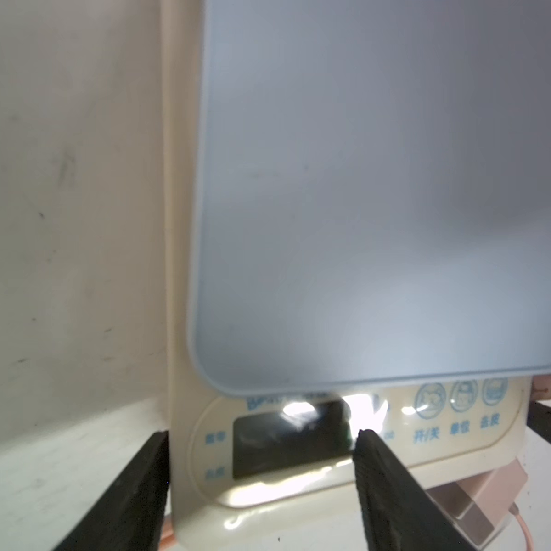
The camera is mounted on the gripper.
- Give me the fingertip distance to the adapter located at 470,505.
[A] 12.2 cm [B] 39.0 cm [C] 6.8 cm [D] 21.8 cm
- A
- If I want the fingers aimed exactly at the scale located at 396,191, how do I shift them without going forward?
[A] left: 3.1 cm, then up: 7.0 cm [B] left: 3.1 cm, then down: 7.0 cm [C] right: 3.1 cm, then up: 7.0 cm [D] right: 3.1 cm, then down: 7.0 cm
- C
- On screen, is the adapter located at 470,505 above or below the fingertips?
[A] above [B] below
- B
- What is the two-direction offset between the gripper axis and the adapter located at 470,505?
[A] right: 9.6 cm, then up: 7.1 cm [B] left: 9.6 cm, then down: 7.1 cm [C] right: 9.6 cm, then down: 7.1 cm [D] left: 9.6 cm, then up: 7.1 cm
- C
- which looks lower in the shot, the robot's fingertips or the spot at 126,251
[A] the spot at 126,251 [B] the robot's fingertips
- B
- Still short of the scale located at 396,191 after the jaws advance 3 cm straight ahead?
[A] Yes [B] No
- B
